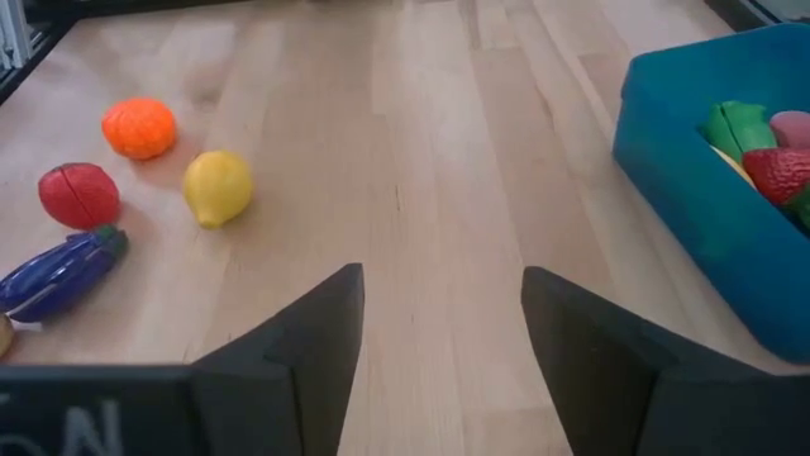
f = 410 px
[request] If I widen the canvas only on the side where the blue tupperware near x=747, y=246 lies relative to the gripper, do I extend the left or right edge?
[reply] Right.
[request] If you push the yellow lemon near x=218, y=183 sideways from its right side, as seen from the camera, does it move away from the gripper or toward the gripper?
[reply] Away from the gripper.
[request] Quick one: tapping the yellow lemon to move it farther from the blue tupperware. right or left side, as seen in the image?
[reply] Right.
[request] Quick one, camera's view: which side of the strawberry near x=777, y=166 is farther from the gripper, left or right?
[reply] Right.
